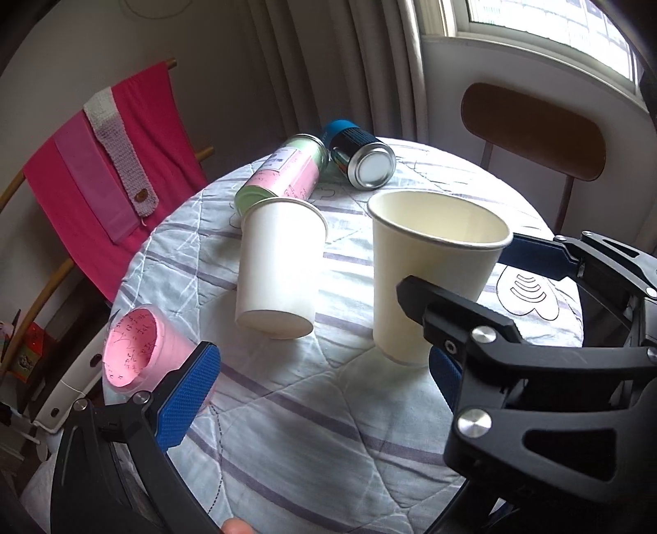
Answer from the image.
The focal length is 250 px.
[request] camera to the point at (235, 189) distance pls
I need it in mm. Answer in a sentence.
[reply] It's about 370 mm away.
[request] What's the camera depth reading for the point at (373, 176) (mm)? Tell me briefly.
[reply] 281 mm or so.
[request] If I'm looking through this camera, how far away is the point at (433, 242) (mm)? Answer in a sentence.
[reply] The point at (433, 242) sits about 86 mm away.
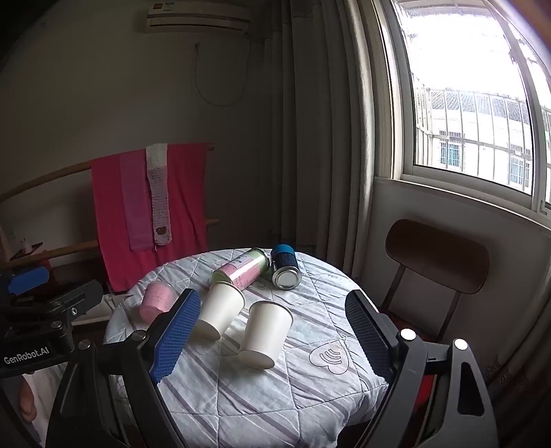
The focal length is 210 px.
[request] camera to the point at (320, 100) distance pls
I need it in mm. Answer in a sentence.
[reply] It's about 876 mm away.
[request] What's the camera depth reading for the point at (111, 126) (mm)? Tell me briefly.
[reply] 995 mm or so.
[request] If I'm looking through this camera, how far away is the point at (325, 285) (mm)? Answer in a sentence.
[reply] The point at (325, 285) sits about 474 mm away.
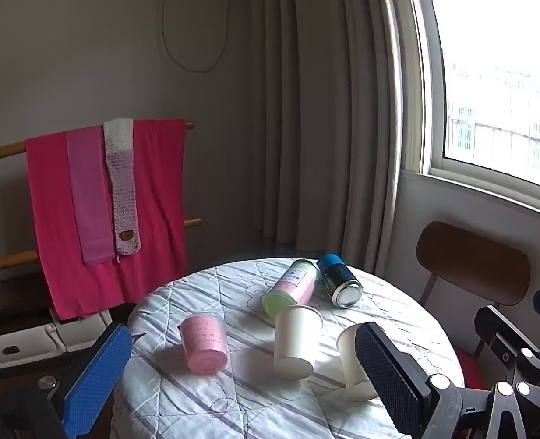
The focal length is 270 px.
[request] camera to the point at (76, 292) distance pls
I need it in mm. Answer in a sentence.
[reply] It's about 903 mm away.
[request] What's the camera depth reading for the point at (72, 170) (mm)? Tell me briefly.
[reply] 857 mm or so.
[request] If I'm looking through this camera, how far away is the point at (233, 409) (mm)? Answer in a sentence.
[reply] The point at (233, 409) sits about 260 mm away.
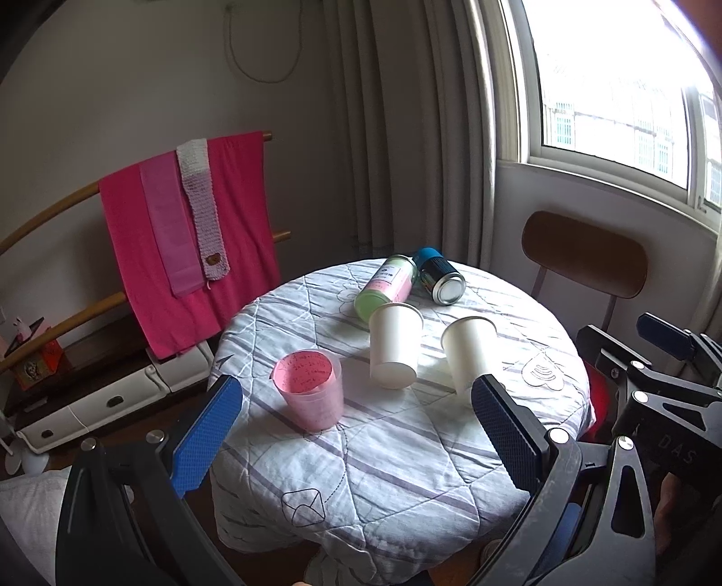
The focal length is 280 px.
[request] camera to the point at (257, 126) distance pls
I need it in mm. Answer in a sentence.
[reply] It's about 1170 mm away.
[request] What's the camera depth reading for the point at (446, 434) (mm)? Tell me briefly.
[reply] 250 mm or so.
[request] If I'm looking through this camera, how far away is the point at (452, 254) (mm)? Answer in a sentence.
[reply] The point at (452, 254) sits about 1027 mm away.
